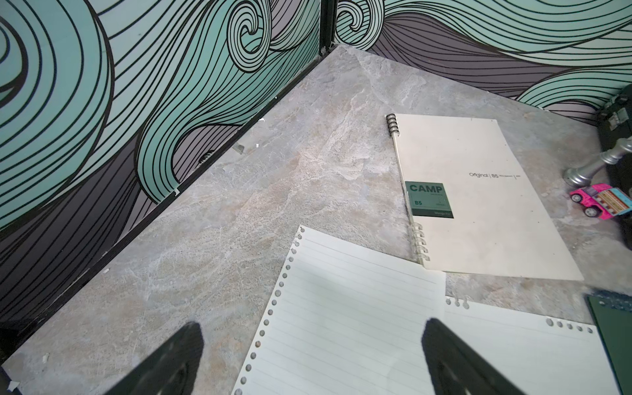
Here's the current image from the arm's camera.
<question>how much do i slide the jaws over and up or down so they're lined up on the spiral at (x=249, y=18)
In centimetres, please. Round it. Leave out the unit. Use signs: + is right and down.</question>
<answer>-10, -17</answer>
<question>Where's the lined page at (x=354, y=302) relative to the claw, left or right?</question>
<answer>right</answer>
<question>L/R offset to the beige CAMP notebook at (x=484, y=228) from the tips? In centimetres, please. Round it. Leave out the unit. Use signs: + is right.</question>
<answer>+22</answer>
<question>How far ahead of the fingertips is the beige CAMP notebook at (x=484, y=228), measured along the gripper's pointing direction? In centimetres, please. Round it. Leave out the unit.</question>
<answer>18</answer>
